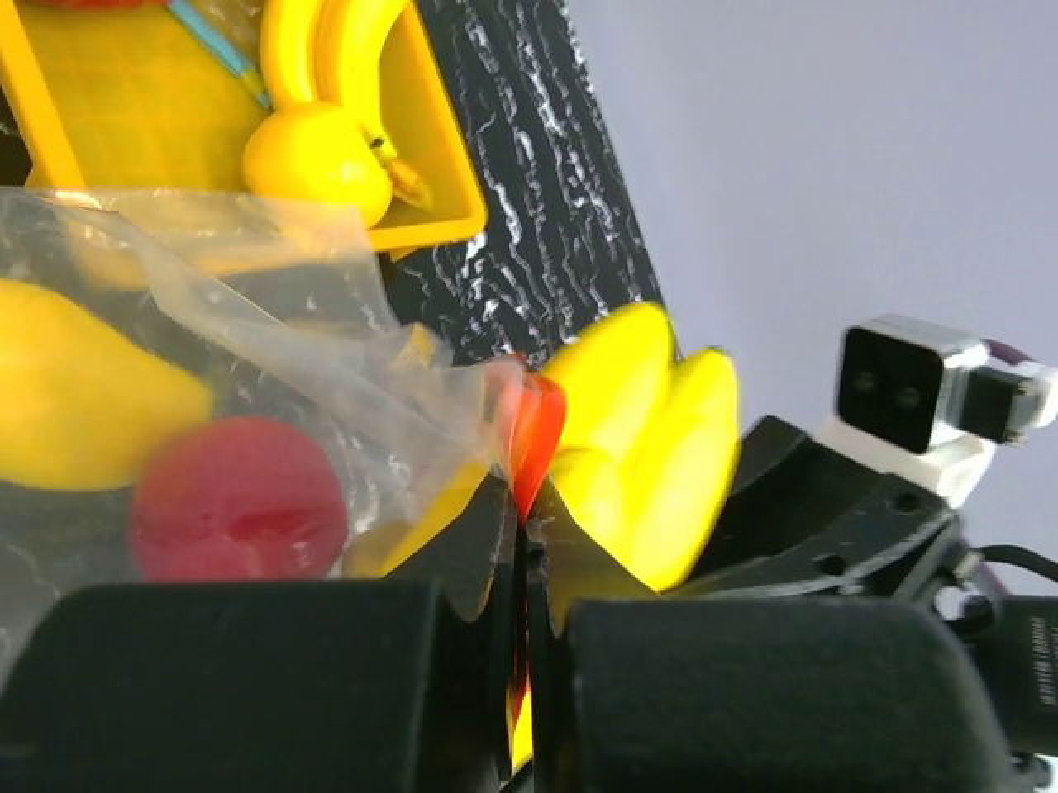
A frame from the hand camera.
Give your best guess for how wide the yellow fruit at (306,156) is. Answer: Roughly 74 mm
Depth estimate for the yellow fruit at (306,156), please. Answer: Roughly 341 mm
